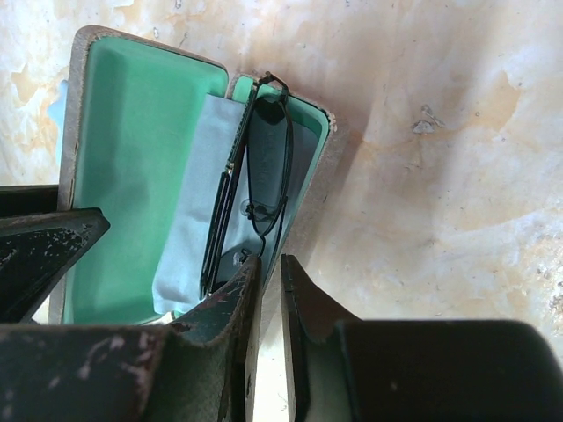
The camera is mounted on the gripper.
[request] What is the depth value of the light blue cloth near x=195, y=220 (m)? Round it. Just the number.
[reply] 0.19
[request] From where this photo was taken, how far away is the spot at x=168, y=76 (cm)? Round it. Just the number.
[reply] 15
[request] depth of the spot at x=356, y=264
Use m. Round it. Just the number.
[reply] 0.17
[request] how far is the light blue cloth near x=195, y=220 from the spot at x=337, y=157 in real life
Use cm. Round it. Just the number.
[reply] 9
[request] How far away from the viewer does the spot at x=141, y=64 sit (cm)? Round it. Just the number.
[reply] 14
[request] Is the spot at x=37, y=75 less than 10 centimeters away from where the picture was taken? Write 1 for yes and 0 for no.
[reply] 0
